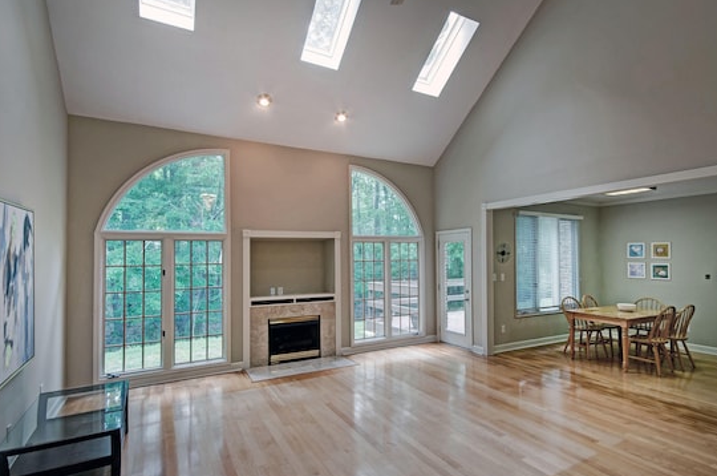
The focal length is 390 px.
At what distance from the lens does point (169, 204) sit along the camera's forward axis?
533 centimetres

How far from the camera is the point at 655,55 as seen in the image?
3.99m

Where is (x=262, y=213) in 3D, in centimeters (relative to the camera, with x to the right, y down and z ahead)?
(-140, -36, 587)

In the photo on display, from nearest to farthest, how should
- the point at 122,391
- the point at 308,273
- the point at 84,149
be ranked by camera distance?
the point at 122,391
the point at 84,149
the point at 308,273

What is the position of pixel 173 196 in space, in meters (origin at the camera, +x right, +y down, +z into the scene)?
(-2.46, -0.55, 5.37)

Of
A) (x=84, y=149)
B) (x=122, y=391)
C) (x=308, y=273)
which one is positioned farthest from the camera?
(x=308, y=273)

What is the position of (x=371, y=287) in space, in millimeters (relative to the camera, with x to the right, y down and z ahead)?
(231, 864, 6753)

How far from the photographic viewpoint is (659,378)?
15.9 ft

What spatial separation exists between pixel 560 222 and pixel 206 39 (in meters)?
6.51

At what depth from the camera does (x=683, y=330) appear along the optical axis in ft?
17.4

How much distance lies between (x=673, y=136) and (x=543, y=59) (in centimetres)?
202

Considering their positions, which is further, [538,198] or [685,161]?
[538,198]

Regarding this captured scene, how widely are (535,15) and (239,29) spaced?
3.81m

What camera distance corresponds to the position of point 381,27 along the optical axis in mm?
4785

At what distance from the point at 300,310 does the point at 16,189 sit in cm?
370

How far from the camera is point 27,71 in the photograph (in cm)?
338

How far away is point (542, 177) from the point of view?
527 cm

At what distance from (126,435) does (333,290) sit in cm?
336

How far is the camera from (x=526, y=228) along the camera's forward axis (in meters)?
6.87

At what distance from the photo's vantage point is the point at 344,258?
6460 millimetres

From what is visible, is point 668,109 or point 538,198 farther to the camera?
point 538,198

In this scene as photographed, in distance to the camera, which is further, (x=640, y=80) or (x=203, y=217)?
(x=203, y=217)

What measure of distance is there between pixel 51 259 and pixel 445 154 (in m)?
5.84
